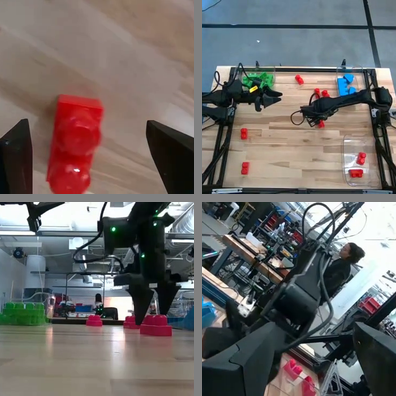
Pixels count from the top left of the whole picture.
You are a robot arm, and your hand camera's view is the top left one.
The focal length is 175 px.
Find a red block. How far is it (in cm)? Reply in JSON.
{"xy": [75, 142], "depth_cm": 10.2}
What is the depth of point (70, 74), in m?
0.128
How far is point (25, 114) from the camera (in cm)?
13.0
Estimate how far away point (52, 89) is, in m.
0.129
